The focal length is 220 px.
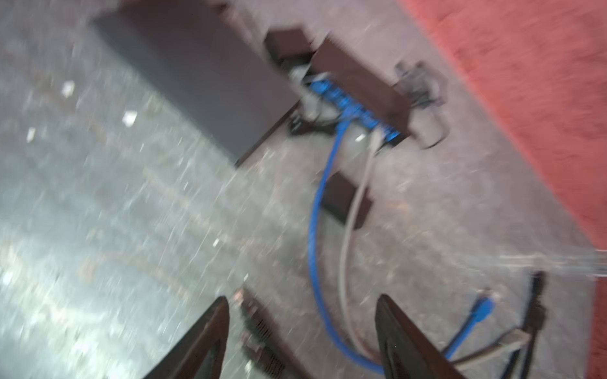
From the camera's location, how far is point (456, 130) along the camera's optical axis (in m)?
0.363

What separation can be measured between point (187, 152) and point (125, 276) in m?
0.104

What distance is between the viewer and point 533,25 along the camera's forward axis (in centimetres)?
33.2

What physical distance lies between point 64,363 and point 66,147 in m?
0.142

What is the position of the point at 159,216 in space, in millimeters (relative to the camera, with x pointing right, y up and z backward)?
(-119, -21, -179)

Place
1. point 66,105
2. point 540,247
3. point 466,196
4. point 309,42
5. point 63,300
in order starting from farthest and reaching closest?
point 540,247 → point 466,196 → point 309,42 → point 66,105 → point 63,300

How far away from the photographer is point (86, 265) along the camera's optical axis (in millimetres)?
155

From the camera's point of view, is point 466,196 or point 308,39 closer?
point 308,39

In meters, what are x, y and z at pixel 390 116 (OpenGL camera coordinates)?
(0.106, 0.083, -0.268)

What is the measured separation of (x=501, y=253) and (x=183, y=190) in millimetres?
425

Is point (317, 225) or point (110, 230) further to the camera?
point (317, 225)

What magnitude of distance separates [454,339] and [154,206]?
340 mm

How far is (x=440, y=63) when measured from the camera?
0.397 m

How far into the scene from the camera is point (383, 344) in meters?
0.083

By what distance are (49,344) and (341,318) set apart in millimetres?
215

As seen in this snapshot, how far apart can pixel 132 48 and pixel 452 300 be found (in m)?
0.410

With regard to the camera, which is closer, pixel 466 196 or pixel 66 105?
pixel 66 105

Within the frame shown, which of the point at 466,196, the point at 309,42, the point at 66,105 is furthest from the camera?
the point at 466,196

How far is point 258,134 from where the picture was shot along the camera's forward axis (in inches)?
7.91

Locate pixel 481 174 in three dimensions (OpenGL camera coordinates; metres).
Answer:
(0.286, 0.024, -0.358)

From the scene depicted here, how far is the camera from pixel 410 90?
345 mm

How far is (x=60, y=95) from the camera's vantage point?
0.173m

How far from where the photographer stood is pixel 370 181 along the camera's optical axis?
270mm
